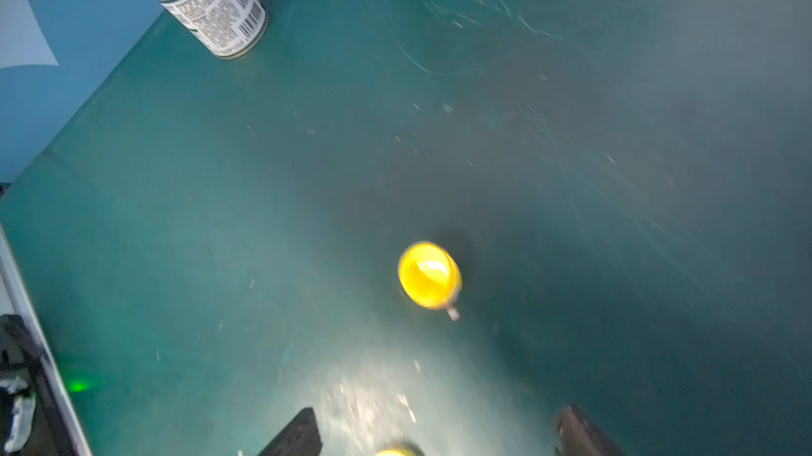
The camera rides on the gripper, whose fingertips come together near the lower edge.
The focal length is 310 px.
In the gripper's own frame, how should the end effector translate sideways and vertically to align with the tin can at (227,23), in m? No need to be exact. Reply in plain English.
In the tool frame, pointing the fingers straight at the tin can at (227,23) calls for a shift of 0.20 metres to the left and 0.14 metres up.
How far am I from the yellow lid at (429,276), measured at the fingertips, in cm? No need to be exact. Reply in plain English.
From the fingertips, the distance to the yellow lid at (429,276) comes to 9 centimetres.
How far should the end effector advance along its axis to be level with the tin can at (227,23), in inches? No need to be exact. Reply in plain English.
The fingertips would draw even with the tin can at (227,23) after a forward move of 11 inches.
